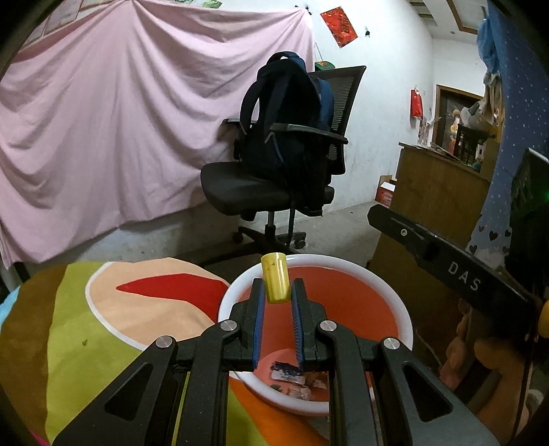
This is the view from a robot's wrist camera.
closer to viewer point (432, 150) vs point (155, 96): Point (432, 150)
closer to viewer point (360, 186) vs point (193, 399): Point (193, 399)
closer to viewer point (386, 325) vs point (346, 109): Point (386, 325)
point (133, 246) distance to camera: 89.7 cm
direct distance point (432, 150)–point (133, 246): 137.0 cm
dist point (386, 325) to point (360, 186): 182.8 cm
